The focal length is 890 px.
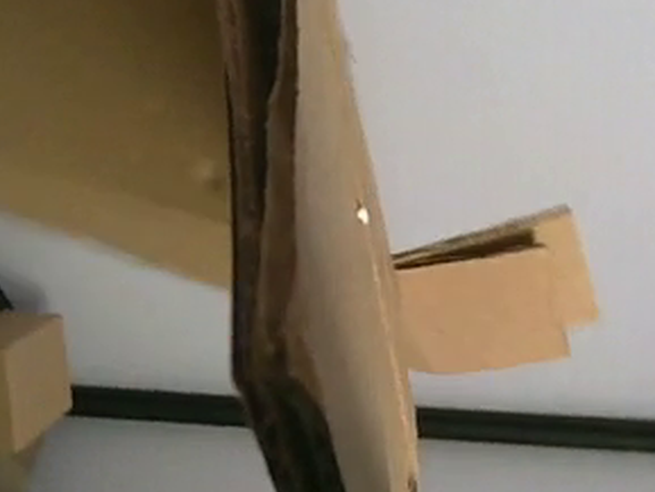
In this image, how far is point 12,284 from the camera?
93.4 centimetres

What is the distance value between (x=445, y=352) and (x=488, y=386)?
80.7 centimetres

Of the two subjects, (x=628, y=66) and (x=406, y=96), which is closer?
(x=628, y=66)

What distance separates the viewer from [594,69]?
0.632 metres

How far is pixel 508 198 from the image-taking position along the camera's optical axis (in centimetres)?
74.4

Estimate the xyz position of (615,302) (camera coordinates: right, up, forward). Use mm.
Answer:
(276, -54, 833)

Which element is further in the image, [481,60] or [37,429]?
[37,429]

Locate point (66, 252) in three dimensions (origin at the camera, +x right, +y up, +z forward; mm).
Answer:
(-252, -8, 879)

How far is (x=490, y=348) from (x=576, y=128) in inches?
20.64

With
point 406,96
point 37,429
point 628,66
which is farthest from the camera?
point 37,429

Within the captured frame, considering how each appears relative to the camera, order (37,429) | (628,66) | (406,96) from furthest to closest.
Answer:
1. (37,429)
2. (406,96)
3. (628,66)

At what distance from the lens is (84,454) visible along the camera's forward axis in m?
1.048

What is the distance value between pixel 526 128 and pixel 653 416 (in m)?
0.469

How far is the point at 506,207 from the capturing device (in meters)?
0.751

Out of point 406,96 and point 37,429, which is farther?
point 37,429

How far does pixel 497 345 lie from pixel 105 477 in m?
0.920

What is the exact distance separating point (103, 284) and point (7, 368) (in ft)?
0.455

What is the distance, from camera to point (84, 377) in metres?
1.067

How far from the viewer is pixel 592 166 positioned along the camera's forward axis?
705 millimetres

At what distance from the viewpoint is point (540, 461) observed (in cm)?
98.5

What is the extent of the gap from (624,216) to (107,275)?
19.64 inches

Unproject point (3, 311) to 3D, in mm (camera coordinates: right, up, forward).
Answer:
(-321, -66, 900)

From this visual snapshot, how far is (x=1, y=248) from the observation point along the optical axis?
2.910 feet
